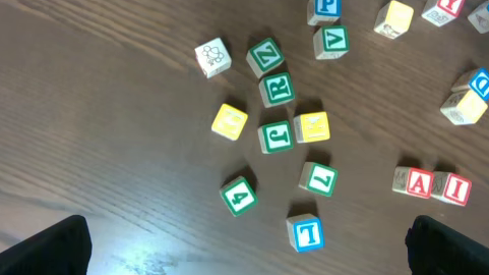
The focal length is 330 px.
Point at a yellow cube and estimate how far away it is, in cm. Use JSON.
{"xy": [231, 118], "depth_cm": 35.1}
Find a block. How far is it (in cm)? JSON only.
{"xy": [391, 22], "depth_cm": 38.5}
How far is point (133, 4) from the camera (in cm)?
38.2
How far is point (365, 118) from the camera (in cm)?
40.0
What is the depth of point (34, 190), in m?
0.349
